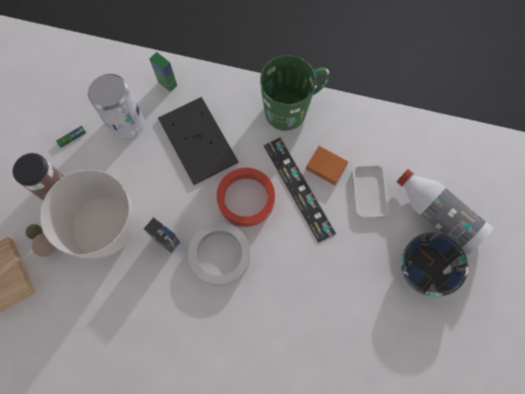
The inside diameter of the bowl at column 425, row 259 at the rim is 3.8 in.
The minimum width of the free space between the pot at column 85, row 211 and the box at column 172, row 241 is 0.8 in.
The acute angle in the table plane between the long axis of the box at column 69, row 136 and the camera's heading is 56°.
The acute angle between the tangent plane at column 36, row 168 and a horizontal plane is 0°.
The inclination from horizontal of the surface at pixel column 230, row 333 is 0°.
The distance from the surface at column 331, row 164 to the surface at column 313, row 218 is 4.0 in.
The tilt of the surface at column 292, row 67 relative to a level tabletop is 87°.
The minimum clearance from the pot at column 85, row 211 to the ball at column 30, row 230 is 1.8 in.
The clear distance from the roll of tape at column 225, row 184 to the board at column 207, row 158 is 0.7 in.
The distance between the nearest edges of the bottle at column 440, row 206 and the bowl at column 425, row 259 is 0.2 in.
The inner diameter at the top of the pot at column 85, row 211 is 5.3 in.
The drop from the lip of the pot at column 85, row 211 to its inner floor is 3.6 in.
